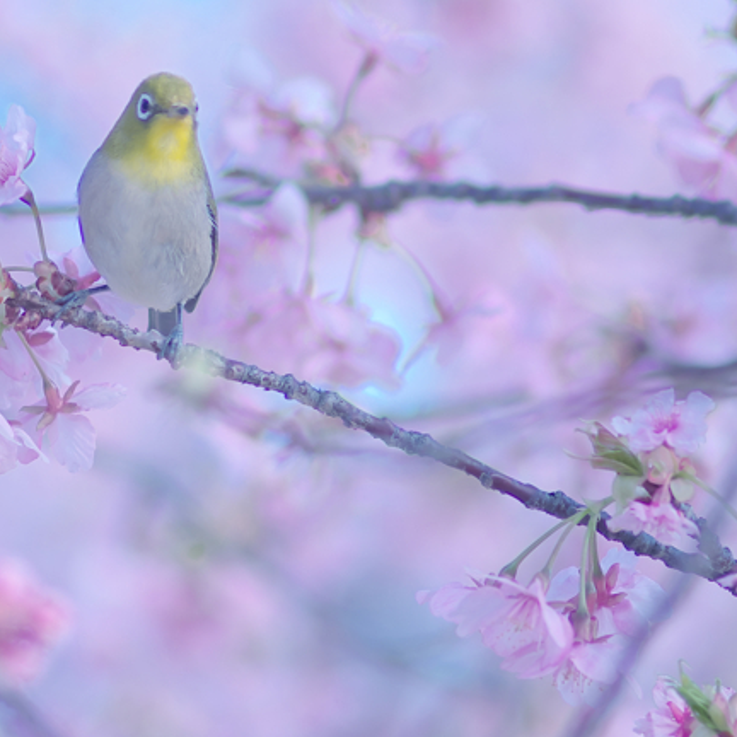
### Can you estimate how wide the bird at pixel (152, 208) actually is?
47 millimeters

